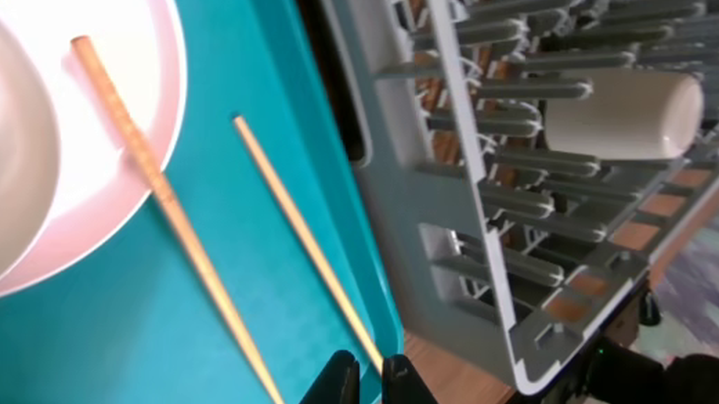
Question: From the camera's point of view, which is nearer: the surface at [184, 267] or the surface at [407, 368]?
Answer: The surface at [407, 368]

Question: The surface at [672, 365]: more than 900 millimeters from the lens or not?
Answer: No

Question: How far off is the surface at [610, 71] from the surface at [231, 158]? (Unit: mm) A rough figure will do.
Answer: About 268 millimeters

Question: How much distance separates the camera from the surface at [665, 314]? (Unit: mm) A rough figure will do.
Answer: About 1023 millimeters

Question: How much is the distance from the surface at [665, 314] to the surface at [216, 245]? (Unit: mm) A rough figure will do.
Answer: About 1141 millimeters

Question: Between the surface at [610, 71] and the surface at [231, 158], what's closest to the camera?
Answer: The surface at [231, 158]

